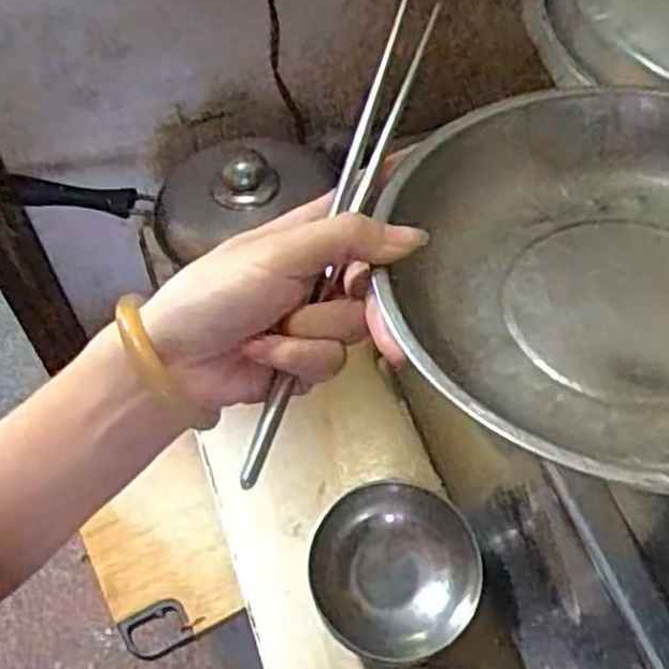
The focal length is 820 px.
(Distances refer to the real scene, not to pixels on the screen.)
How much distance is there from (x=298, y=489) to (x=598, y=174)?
1.195ft

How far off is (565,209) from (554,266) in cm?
3.2

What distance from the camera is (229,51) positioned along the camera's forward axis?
707 millimetres

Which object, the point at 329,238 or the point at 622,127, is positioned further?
the point at 622,127

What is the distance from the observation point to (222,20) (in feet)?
2.23

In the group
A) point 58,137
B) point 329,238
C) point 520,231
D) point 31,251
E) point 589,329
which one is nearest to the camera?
point 329,238

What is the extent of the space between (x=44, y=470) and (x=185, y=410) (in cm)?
7.3

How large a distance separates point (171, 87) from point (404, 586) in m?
0.45

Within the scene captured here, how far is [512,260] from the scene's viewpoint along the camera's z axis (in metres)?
0.36

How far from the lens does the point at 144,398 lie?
0.32 metres

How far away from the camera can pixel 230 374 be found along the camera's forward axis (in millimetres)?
314

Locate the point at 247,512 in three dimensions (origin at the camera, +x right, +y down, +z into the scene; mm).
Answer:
(-68, 140, 644)

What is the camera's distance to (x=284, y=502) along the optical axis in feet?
2.10

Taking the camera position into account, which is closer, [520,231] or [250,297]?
[250,297]

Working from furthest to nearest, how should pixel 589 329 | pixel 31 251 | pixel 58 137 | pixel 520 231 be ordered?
1. pixel 31 251
2. pixel 58 137
3. pixel 520 231
4. pixel 589 329

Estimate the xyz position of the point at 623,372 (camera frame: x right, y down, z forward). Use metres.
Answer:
(0.111, 0.015, 0.317)

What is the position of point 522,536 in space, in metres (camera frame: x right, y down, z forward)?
(0.141, 0.151, 0.621)

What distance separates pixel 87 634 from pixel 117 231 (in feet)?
2.54

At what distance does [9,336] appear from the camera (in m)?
1.52

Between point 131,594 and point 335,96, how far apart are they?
48.3 cm

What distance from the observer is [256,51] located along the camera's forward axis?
716 millimetres

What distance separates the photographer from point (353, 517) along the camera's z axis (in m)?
0.56

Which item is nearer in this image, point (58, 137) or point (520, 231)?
point (520, 231)
